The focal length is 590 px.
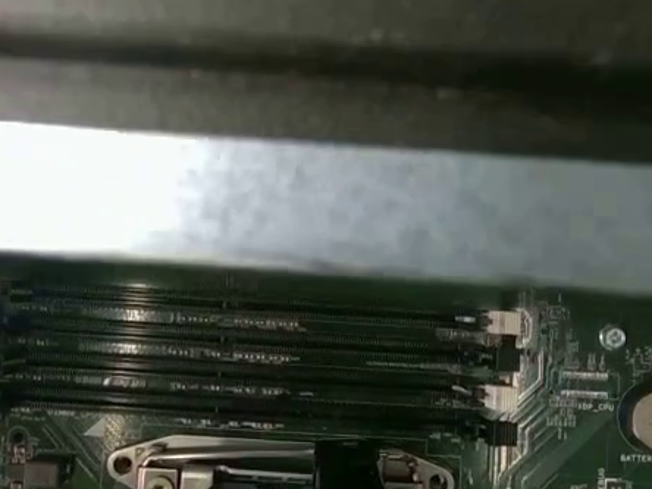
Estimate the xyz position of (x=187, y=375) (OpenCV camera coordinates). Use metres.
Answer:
(-0.041, 0.039, 0.172)

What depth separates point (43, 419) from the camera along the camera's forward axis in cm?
16.9

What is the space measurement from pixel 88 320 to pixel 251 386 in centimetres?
5.3

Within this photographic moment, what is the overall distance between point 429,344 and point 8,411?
0.13 m

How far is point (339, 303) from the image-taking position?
0.18m

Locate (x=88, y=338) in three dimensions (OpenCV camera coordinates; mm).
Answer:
(-71, 28, 171)

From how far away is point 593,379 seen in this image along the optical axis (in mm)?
180

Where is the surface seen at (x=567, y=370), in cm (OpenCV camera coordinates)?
(7.4, 3.9, 18.0)

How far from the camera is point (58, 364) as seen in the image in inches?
6.67

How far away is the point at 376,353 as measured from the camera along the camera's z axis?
175 millimetres

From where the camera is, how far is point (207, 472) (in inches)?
6.52

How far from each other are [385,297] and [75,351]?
9.4cm

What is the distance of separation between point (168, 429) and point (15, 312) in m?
0.06

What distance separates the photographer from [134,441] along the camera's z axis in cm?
17.0

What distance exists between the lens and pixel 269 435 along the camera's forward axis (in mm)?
172

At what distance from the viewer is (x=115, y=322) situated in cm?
17.2

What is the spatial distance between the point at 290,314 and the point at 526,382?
75 mm

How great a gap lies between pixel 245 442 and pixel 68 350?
5.9 cm
